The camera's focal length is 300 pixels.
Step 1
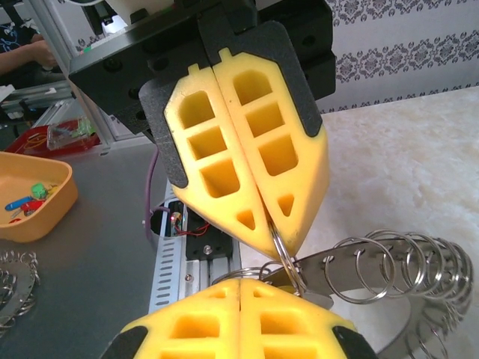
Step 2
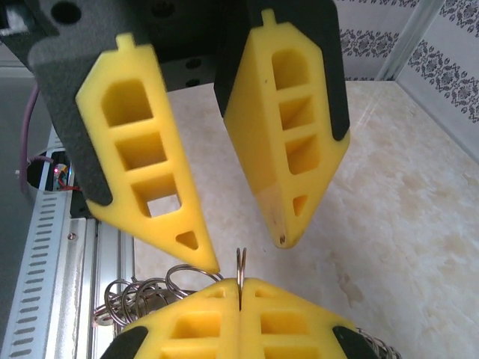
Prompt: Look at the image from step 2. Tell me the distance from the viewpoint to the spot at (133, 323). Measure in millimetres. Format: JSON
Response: {"value_mm": 66}

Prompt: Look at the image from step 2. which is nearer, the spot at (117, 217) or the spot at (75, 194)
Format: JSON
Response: {"value": "spot at (117, 217)"}

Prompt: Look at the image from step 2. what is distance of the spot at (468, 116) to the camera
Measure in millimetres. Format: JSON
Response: {"value_mm": 679}

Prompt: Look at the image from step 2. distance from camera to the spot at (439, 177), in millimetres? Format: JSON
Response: {"value_mm": 581}

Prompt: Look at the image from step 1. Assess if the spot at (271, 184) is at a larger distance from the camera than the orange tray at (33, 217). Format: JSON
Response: {"value": false}

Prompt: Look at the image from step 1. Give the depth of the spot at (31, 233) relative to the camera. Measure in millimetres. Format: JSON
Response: {"value_mm": 490}

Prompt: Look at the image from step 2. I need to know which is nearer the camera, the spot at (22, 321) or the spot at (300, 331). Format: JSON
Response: {"value": "spot at (300, 331)"}

